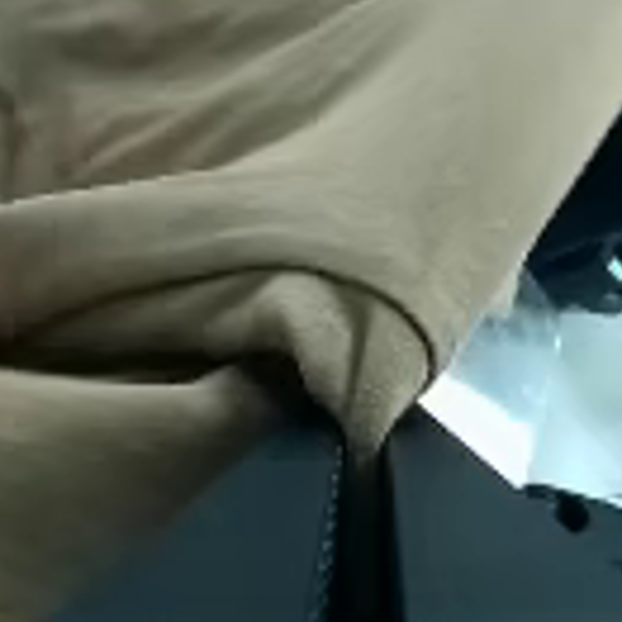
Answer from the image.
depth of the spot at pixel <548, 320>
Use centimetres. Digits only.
123
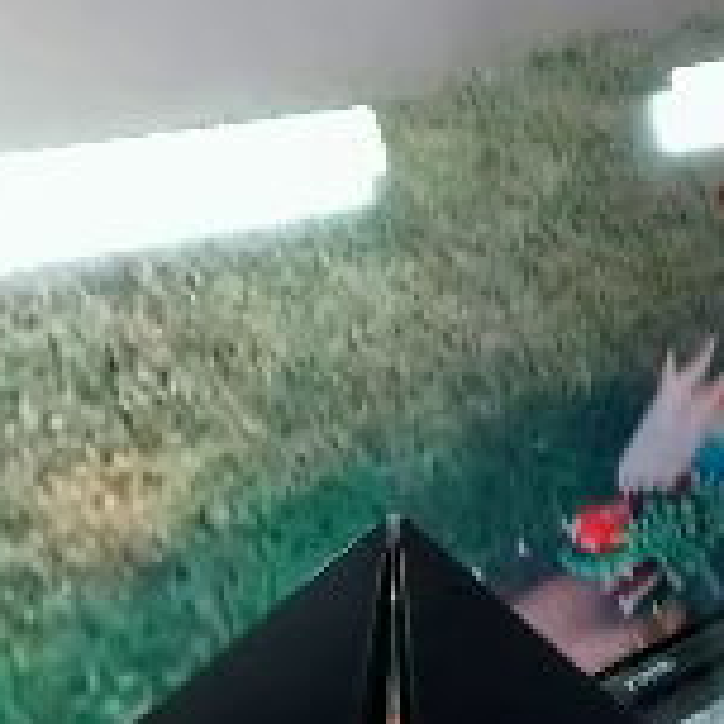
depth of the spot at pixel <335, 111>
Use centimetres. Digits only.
44
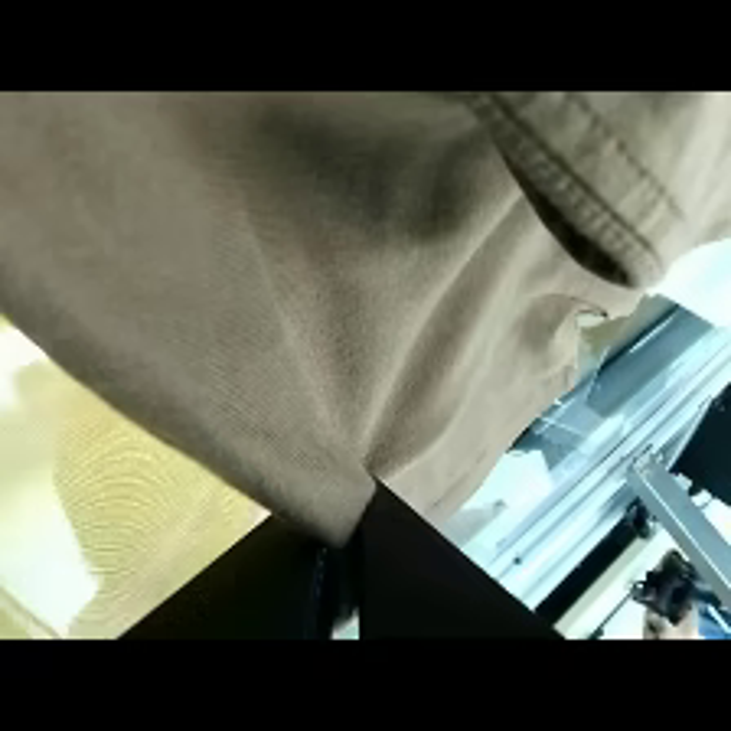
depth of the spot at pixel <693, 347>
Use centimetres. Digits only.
58
